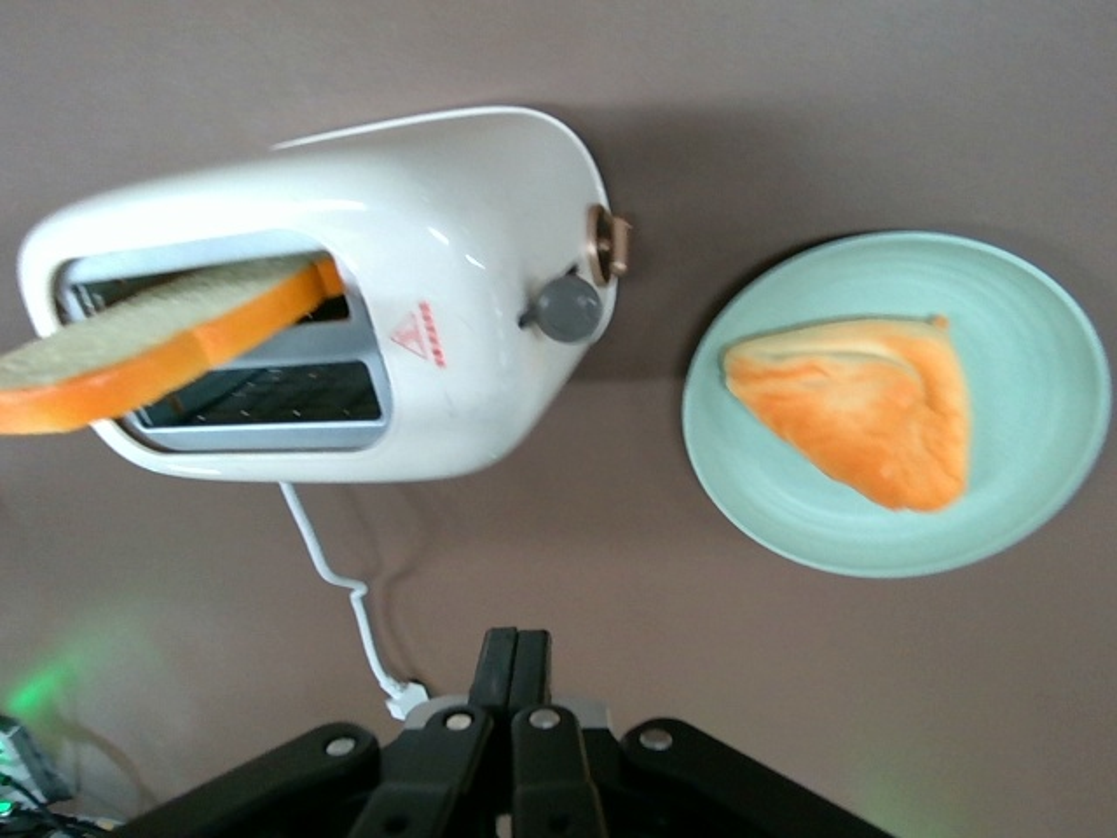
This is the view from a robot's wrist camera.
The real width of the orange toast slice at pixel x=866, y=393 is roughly 10cm.
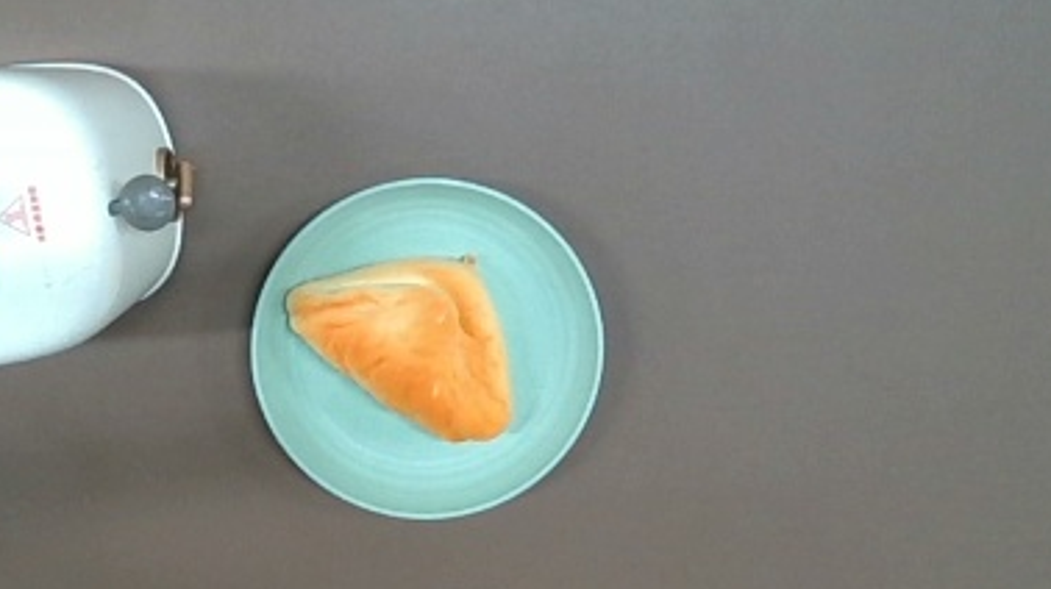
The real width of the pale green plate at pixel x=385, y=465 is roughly 20cm.
